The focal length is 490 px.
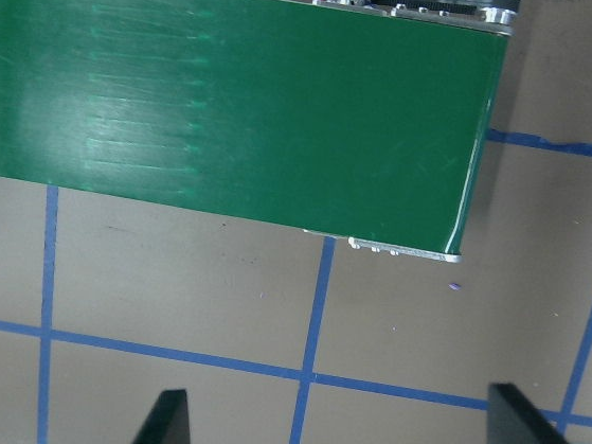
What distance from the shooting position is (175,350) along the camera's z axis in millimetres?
454

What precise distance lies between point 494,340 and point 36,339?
1.372ft

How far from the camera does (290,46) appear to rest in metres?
0.323

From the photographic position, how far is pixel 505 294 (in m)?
0.424

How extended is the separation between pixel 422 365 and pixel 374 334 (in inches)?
2.07

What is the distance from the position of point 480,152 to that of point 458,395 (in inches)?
9.39

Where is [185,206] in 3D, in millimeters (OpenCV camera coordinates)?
(-78, -11, 349)

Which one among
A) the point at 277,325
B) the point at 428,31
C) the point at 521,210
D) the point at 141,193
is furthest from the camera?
the point at 277,325

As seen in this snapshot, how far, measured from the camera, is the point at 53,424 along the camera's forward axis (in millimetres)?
480

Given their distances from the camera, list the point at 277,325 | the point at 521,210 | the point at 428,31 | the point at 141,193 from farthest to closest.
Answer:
the point at 277,325, the point at 521,210, the point at 141,193, the point at 428,31

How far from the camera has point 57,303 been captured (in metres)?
0.449

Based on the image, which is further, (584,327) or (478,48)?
(584,327)

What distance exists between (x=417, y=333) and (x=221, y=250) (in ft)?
0.618

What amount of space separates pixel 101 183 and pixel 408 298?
0.878 feet

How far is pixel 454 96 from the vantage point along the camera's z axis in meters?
0.323

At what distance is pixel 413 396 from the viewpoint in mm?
452

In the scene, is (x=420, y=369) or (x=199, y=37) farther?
(x=420, y=369)

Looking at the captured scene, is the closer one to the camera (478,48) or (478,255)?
(478,48)

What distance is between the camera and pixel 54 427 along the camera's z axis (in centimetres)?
48.1

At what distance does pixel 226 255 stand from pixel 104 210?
4.42 inches

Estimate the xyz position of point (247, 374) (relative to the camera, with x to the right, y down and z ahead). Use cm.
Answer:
(-4.5, 14.1, 45.6)

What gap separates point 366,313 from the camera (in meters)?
0.435

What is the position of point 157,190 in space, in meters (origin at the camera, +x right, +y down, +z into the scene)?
(-0.098, -0.023, 0.347)
